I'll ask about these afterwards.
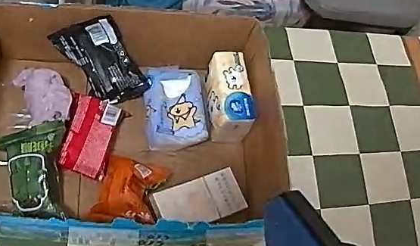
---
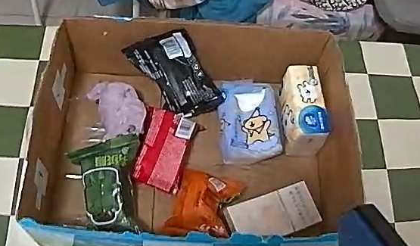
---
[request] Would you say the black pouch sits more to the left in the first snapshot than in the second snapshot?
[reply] Yes.
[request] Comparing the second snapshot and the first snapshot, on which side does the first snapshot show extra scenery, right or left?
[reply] Right.
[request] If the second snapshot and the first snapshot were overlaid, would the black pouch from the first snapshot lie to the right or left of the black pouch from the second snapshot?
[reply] Left.
